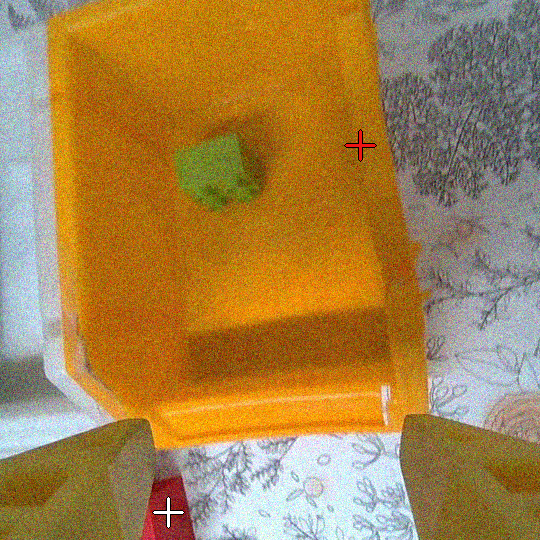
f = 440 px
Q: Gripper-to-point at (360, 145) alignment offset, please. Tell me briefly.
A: 3 cm right and 5 cm up.
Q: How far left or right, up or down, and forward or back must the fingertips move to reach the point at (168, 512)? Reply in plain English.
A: 5 cm left, 12 cm down and 7 cm forward in the gripper frame.
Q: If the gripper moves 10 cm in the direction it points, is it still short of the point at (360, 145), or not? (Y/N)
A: N
